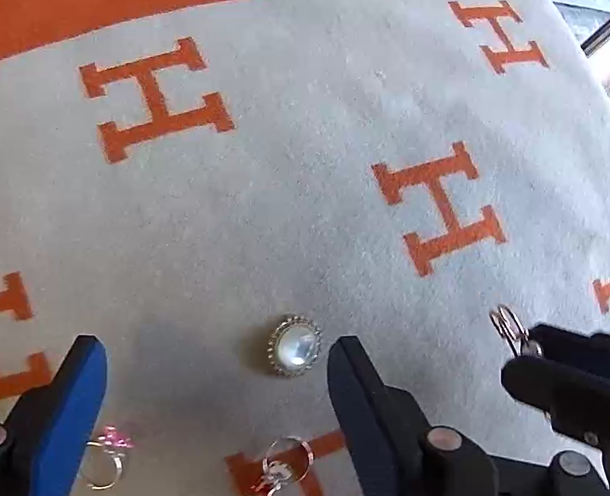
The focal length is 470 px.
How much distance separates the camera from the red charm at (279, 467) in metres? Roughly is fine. 0.14 metres
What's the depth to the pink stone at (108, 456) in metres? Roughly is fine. 0.13 metres
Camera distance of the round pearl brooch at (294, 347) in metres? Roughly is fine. 0.15 metres
